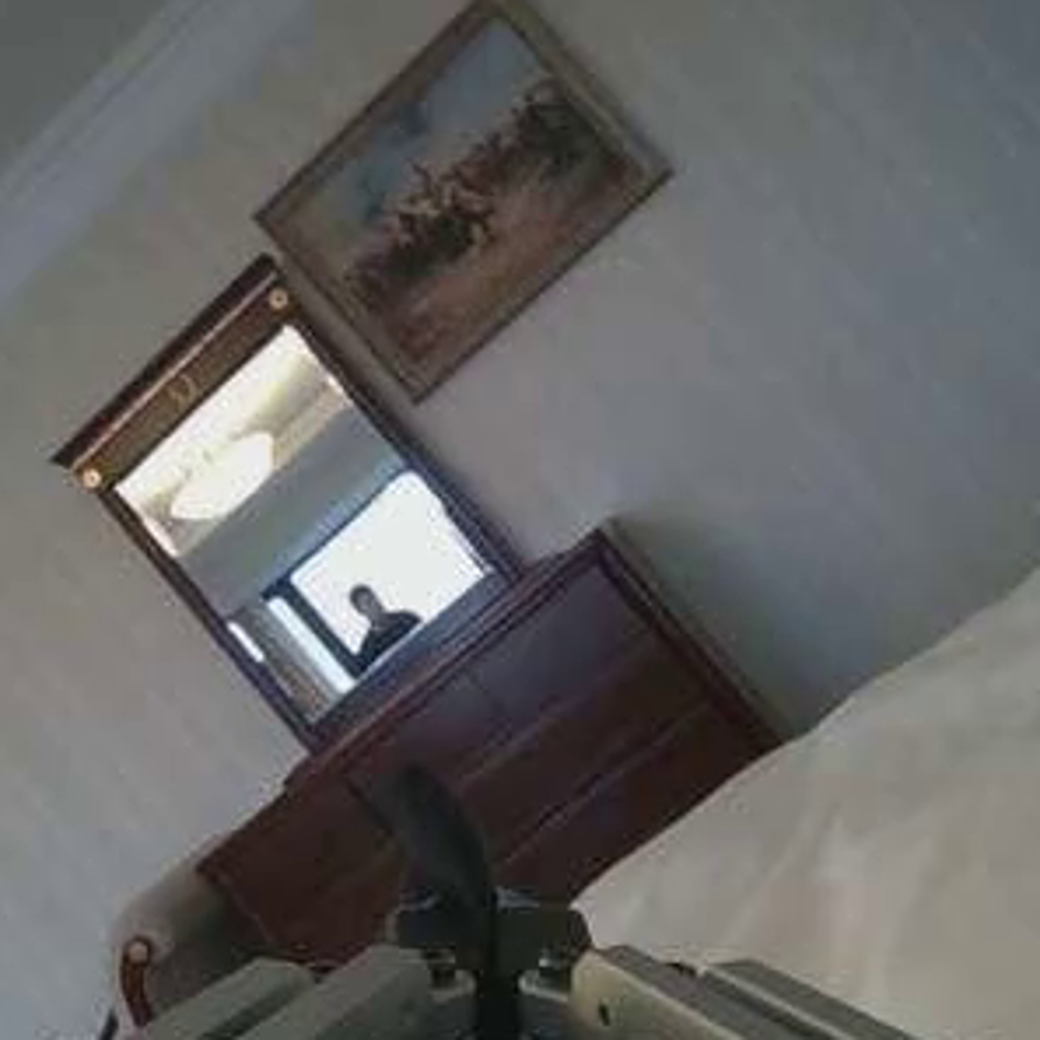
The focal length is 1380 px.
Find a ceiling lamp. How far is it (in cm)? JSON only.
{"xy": [236, 467], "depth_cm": 338.1}
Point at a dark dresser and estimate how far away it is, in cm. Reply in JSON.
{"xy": [579, 719], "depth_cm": 284.2}
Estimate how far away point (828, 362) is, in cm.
311.4
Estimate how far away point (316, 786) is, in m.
2.965
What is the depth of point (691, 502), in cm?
321.0
